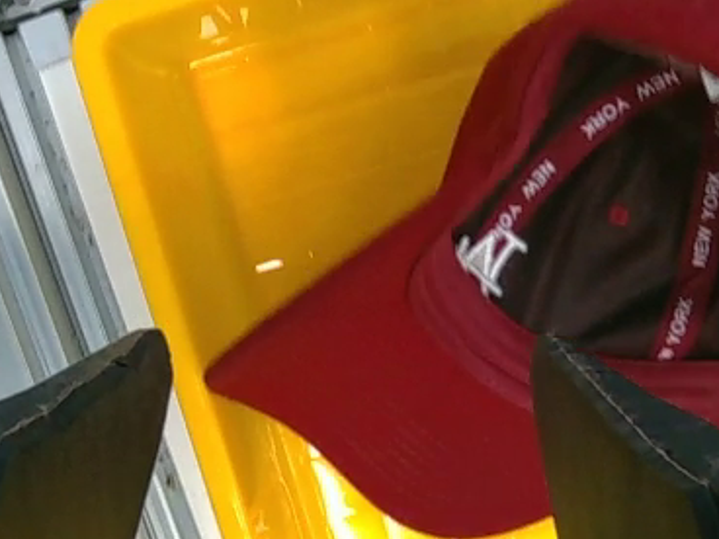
Query: If paint floods the photo upward from the bottom, does the white LA logo at pixel column 481, row 258 stay clear of it longer than the dark red cap at pixel column 634, row 170?
Result: no
Query: For a person standing where the camera is and facing the same way, which hand, right or left, is nearer to the white LA logo at pixel column 481, row 258?
Result: right
Query: Seen from the camera, does reaching the dark red cap at pixel column 634, row 170 from its right put the hand between the white LA logo at pixel column 481, row 258 and the dark red cap at pixel column 634, row 170?
Result: no
